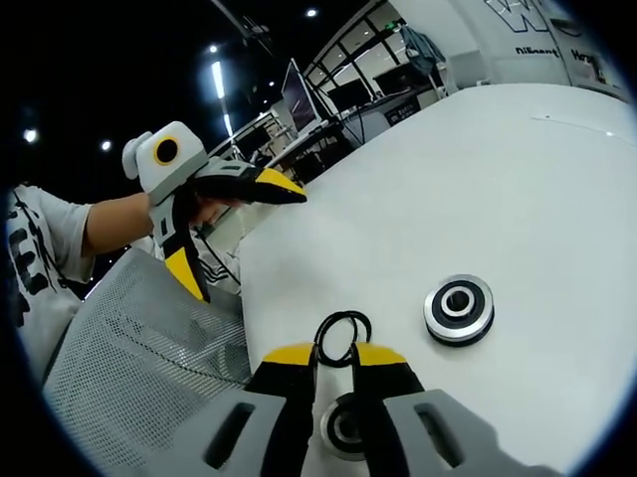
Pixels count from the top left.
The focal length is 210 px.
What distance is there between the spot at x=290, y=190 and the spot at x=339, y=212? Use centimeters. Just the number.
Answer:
15.6
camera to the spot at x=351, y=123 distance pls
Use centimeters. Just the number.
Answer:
197.3
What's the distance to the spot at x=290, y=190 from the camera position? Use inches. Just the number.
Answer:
6.3
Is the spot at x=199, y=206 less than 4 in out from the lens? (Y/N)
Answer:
N.
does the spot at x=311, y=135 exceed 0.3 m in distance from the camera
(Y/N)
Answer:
Y.
